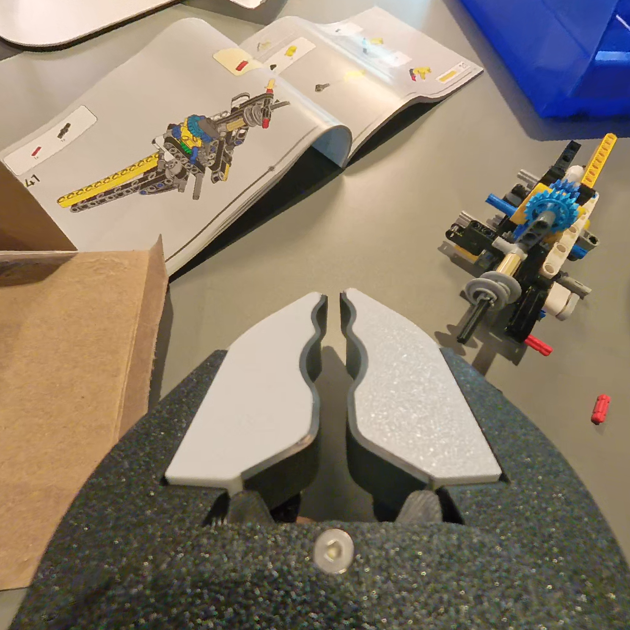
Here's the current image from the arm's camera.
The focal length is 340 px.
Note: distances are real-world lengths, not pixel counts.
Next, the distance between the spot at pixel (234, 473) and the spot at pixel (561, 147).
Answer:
My estimate is 32.7 cm.
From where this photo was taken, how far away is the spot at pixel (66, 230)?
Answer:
18.9 cm or so.
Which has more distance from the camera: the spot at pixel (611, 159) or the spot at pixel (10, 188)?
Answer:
The spot at pixel (611, 159) is further.
